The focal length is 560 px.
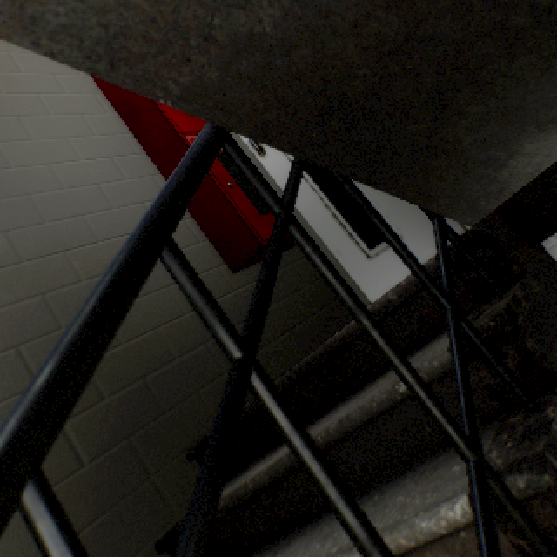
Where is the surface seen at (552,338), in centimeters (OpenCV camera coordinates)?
(62, 12, 131)

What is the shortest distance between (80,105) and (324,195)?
1.55 meters

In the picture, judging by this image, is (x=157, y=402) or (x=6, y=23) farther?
(x=157, y=402)

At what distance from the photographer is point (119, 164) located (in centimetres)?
305

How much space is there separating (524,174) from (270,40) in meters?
0.76

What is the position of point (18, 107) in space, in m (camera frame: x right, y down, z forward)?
(-1.38, -0.92, 2.80)

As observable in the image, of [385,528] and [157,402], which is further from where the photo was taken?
[157,402]

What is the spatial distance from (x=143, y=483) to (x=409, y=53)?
1.83 m

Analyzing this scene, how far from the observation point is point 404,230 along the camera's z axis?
9.91ft

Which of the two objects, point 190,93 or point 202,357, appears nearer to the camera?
point 190,93

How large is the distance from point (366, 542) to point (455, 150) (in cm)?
77

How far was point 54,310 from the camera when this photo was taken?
2310 mm

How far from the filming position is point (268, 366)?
2.92m

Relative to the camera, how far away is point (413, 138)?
1.08 metres

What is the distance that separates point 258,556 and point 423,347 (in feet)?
2.50

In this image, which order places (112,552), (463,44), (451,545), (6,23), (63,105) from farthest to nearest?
(63,105)
(112,552)
(451,545)
(463,44)
(6,23)

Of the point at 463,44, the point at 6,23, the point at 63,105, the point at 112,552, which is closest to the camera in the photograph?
the point at 6,23

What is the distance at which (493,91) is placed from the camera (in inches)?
40.5

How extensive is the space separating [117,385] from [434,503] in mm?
1511

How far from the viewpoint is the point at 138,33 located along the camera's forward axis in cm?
75

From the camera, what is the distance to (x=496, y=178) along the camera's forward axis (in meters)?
1.27

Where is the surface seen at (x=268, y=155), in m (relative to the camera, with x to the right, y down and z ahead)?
(-0.05, -0.65, 2.82)

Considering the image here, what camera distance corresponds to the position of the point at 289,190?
3.44 feet
